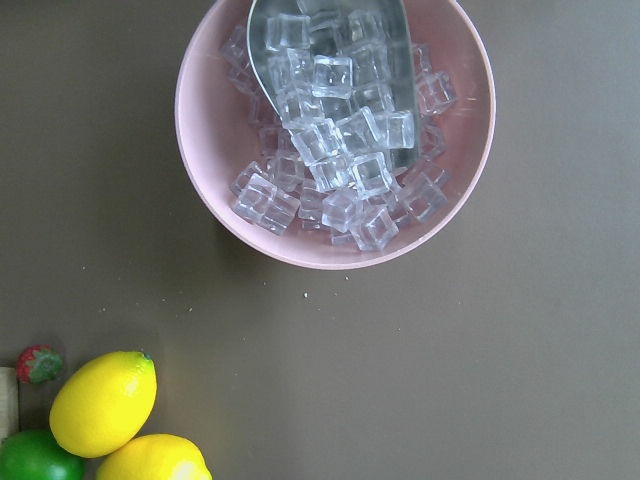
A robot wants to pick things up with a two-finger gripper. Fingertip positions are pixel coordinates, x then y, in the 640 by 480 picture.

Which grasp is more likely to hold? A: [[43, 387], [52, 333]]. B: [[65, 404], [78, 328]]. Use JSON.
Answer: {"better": "A", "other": "slips"}

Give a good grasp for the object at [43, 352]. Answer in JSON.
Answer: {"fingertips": [[42, 396], [49, 323]]}

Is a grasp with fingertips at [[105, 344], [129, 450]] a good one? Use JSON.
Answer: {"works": true}

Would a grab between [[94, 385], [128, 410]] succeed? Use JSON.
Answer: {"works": false, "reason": "too_narrow"}

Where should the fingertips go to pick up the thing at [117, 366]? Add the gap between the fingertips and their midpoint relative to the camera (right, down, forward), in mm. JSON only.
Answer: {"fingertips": [[74, 357], [146, 441]], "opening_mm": 88, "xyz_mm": [-167, 128, 367]}

